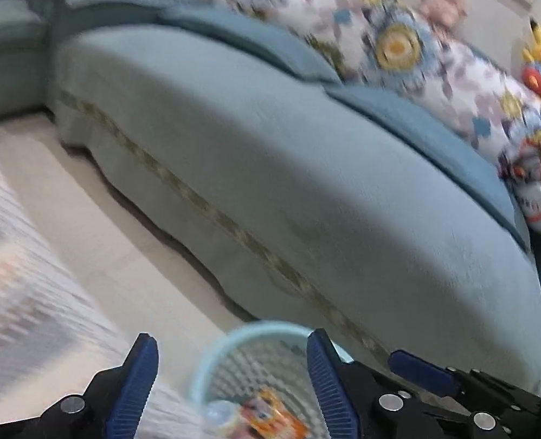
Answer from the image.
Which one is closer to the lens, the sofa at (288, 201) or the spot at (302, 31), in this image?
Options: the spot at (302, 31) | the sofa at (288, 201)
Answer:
the sofa at (288, 201)
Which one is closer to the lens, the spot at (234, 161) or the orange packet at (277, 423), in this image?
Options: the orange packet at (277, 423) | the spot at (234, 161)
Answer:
the orange packet at (277, 423)
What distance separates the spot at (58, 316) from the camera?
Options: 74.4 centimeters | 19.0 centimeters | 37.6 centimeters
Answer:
19.0 centimeters
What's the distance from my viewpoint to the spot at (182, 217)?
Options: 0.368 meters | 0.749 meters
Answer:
0.749 meters
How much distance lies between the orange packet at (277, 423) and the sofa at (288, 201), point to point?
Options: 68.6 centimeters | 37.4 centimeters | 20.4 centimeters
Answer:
37.4 centimeters
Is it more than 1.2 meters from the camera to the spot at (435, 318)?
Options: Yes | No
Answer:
No
